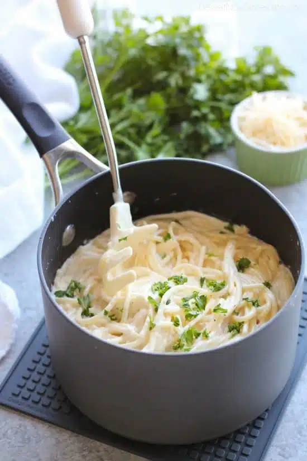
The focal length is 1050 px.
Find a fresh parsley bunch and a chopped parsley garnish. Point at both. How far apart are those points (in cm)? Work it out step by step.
Fresh parsley bunch: at (165, 89), depth: about 101.0 cm
Chopped parsley garnish: at (70, 289), depth: about 79.2 cm
Offset across the image: about 19.4 cm
Depth offset = 101.0 - 79.2 = 21.8 cm
Distance = sqrt(offset across the image^2 + depth offset^2) = sqrt(19.4^2 + 21.8^2) = 29.2 cm
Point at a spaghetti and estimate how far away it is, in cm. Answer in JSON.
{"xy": [176, 286], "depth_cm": 76.2}
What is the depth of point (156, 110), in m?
0.980
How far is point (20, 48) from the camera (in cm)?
93.8
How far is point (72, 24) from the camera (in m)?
0.753
